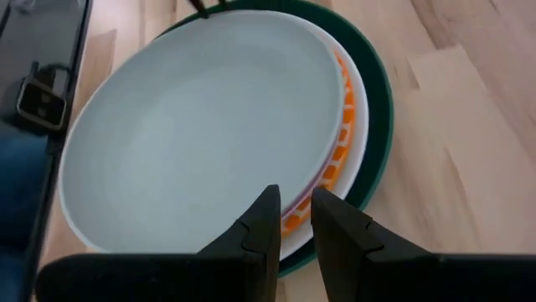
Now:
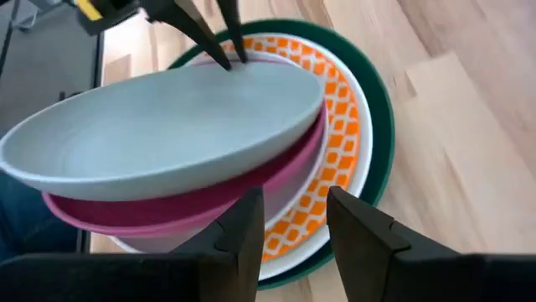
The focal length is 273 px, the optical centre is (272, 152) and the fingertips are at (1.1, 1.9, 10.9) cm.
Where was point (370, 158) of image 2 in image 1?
[363, 152]
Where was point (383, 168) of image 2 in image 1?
[377, 163]
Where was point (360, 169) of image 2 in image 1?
[351, 162]
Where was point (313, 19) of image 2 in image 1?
[313, 3]
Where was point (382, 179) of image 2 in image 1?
[375, 175]
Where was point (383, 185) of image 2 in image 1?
[376, 182]
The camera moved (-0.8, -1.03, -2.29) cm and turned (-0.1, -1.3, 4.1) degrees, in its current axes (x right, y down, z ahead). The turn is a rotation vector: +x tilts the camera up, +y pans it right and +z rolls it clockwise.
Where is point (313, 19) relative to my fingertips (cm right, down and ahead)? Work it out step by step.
Same point in image 1: (313, 3)
Lens distortion: small
With the camera's turn undone = (313, 3) rotated by (0.1, 1.3, -4.1) degrees = (309, -1)
Disparity in y = -1 - 19 = -20 px
Pixels from centre = -1 - 152 = -153 px
Depth = (focal length * move down - pixels from centre * move ahead) / disparity = (273 * (-1.03) - (-153) * (-2.29)) / (-20) = (-281.19 - 350.37) / (-20) = -631.56 / (-20) = 31.6 cm
Right of the camera ~ 4.9 cm
Down from the camera ~ -15.5 cm
From the fingertips = (right, down, depth) - fingertips = (4.9, -15.5, 31.6) - (1.1, 1.9, 10.9) = (3.8, -17.4, 20.7) cm
Between the fingers? no
